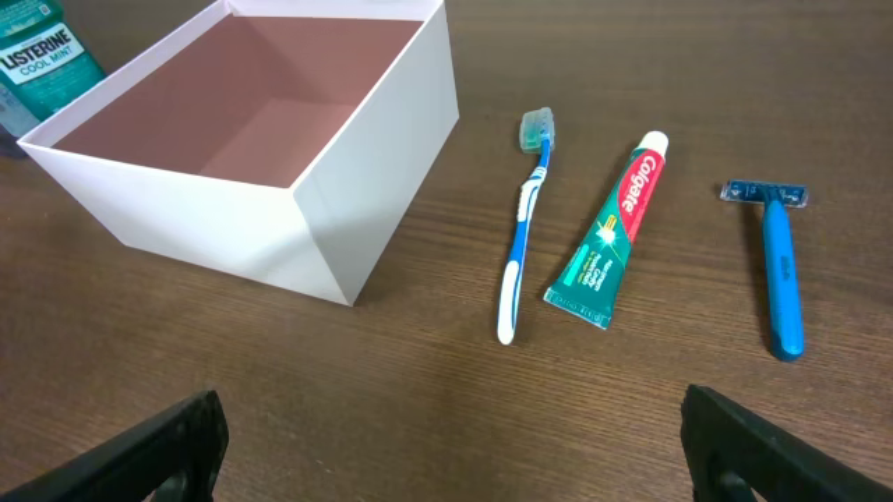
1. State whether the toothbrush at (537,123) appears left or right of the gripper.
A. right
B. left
A. right
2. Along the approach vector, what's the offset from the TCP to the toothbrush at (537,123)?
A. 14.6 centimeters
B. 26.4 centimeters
B. 26.4 centimeters
